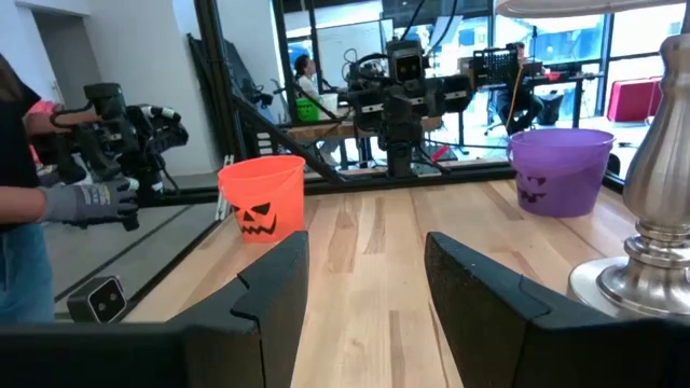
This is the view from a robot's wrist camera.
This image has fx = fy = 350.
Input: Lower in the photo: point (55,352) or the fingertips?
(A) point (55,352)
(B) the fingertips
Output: A
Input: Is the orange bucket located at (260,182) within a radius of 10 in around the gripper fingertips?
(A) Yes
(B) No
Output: B
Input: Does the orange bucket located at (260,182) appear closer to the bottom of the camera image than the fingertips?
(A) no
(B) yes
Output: A
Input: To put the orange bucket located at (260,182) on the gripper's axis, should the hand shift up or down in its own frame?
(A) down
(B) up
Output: A
